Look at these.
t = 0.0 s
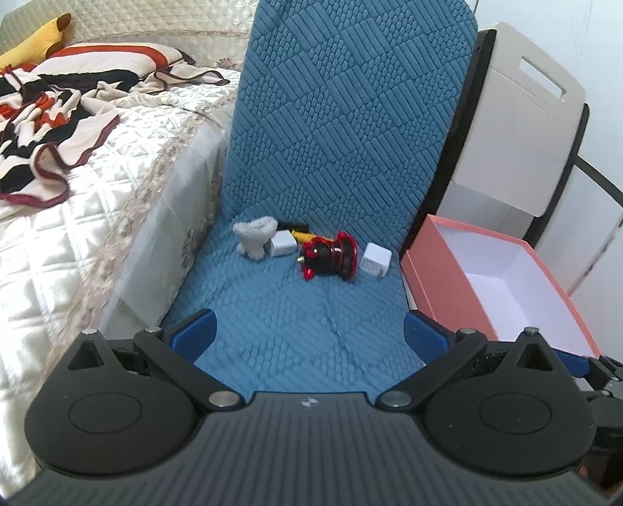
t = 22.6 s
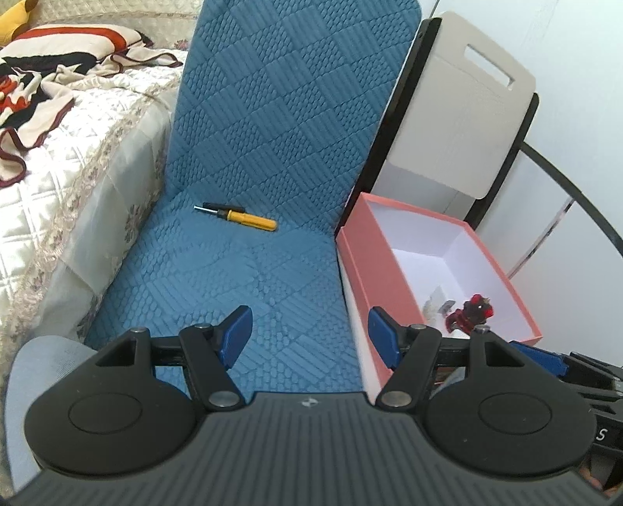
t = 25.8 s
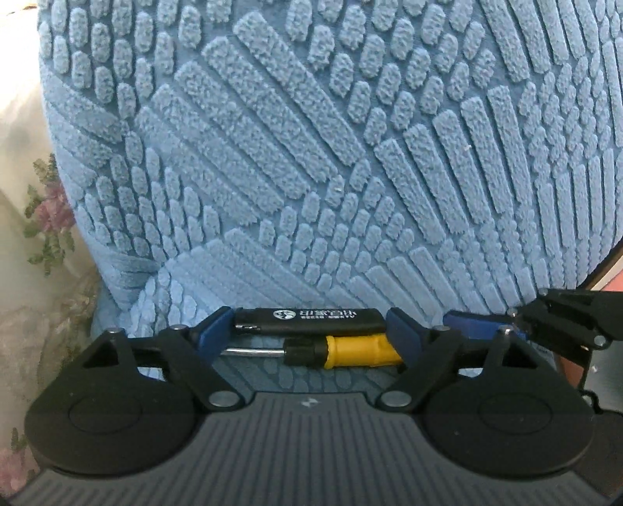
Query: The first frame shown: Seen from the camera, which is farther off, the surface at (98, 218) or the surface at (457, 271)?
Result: surface at (457, 271)
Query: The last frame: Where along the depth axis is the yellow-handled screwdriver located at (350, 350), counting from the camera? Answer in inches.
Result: 5.4
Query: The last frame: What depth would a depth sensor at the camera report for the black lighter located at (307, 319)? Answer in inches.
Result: 5.6
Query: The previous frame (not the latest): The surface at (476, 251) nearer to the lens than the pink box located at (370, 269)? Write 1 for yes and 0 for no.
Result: 0
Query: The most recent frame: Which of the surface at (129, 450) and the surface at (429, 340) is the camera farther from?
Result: surface at (429, 340)
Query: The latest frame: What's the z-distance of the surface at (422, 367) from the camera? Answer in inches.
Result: 2.9
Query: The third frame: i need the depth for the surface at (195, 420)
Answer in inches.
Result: 2.0
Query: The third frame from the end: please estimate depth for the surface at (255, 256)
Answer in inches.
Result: 18.4
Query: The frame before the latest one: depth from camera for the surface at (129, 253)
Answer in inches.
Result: 15.3
